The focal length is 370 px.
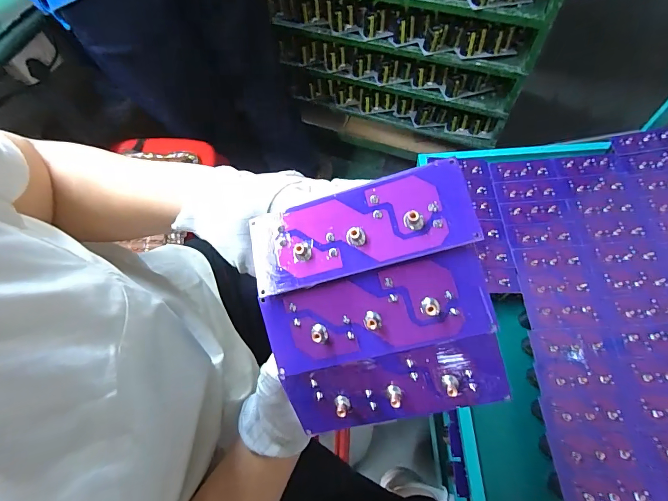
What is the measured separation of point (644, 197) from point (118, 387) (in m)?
0.96

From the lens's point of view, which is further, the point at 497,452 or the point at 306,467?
the point at 497,452

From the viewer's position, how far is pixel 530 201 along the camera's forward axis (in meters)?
0.78

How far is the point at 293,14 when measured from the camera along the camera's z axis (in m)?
1.01

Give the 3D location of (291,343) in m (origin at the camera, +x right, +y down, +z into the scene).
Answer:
(-0.027, 0.059, 0.236)

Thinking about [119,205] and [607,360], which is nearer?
[119,205]

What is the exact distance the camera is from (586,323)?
2.157 feet

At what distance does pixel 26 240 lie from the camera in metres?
0.20

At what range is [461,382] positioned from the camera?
224mm

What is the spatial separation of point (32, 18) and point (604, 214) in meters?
1.14

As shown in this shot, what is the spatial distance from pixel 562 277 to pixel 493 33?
0.60 meters

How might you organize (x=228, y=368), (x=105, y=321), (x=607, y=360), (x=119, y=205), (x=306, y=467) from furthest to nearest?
(x=607, y=360)
(x=306, y=467)
(x=228, y=368)
(x=119, y=205)
(x=105, y=321)

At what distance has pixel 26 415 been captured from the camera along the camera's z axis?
17.3 cm

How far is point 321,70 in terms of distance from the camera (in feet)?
3.62

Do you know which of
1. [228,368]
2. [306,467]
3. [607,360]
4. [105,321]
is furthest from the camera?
[607,360]

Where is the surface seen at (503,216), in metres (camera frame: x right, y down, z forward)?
(0.355, -0.071, 0.769)

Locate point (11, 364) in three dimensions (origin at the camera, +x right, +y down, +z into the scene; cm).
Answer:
(-15.1, 5.4, 17.2)

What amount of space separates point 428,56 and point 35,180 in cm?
89.6

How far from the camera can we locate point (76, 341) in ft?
0.66

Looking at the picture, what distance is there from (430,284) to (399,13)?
92.1 centimetres

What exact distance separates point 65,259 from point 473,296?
241 mm

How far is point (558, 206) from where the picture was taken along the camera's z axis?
30.44 inches

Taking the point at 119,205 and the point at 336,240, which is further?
the point at 119,205
